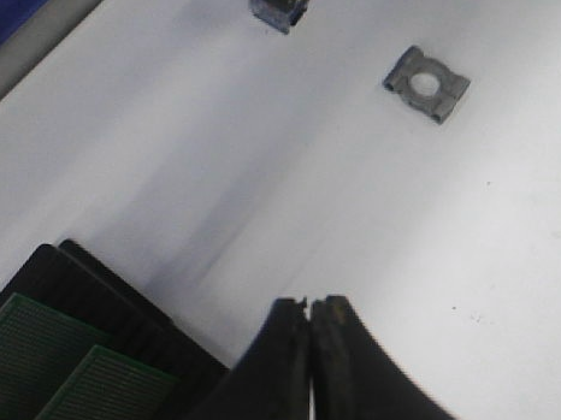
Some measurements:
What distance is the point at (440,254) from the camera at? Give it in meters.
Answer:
About 0.389 m.
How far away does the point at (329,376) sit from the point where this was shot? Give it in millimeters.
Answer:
Its depth is about 90 mm.
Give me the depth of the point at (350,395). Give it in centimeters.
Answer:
7.7 cm from the camera.
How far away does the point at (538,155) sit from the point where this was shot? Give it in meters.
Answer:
Looks like 0.415 m.
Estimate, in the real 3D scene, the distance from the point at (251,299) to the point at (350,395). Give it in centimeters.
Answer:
The distance is about 30.3 cm.
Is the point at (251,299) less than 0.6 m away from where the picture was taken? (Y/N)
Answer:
Y
